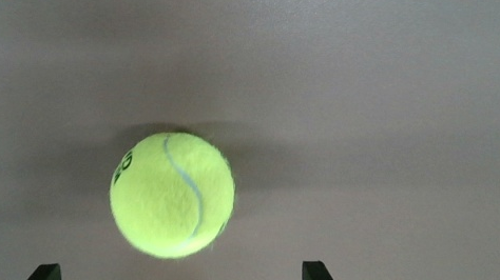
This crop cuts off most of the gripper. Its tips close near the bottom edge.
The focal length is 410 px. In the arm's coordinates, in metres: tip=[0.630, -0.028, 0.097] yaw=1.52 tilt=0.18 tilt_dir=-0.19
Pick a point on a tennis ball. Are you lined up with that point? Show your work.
Tennis ball: at (172, 185)
Going straight down, the gripper lands at: (188, 221)
Offset right in the image ≈ -0.008 m
Offset up in the image ≈ 0.017 m
Image right, in the arm's axes = (cos(yaw), sin(yaw)) = (cos(1.52), sin(1.52)) = (0.051, 0.999)
Image up, in the arm's axes = (-sin(yaw), cos(yaw)) = (-0.999, 0.051)
Move = offset right · image right + offset up · image up = -0.008 · (0.051, 0.999) + 0.017 · (-0.999, 0.051) = (-0.017, -0.007) m
New position = tip + move = (0.630, -0.028) + (-0.017, -0.007) = (0.613, -0.035) m
Distance to move = √((-0.017)² + (-0.007)²) = 0.018 m
Lined up (within 0.02 m)? 0.018 < 0.02, so yes
